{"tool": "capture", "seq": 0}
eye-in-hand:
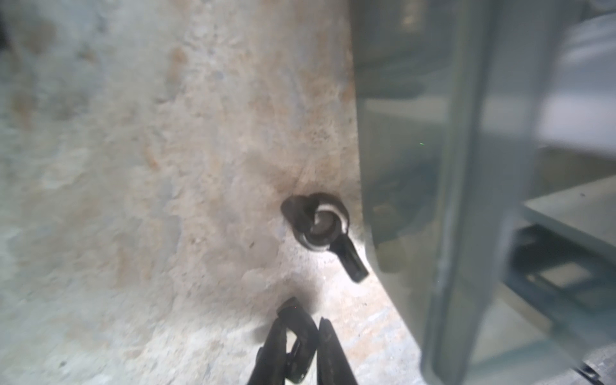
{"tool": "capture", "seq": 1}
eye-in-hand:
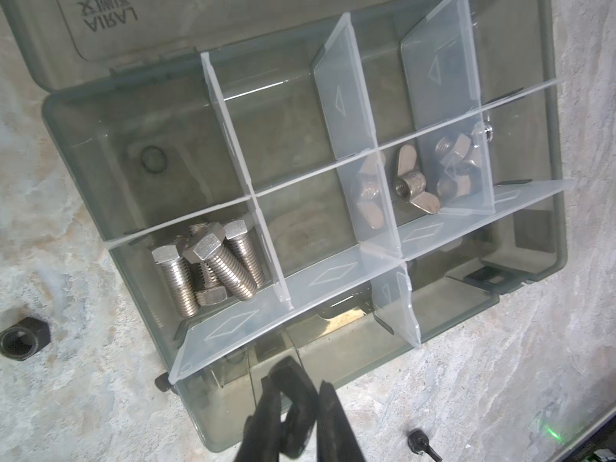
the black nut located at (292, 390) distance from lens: 3.3 inches
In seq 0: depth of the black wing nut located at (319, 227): 3.2 inches
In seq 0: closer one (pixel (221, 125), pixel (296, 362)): pixel (221, 125)
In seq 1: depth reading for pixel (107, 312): 6.6 inches
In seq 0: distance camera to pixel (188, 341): 3.8 inches
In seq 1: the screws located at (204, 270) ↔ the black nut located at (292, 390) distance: 4.1 inches
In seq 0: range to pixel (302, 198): 3.0 inches
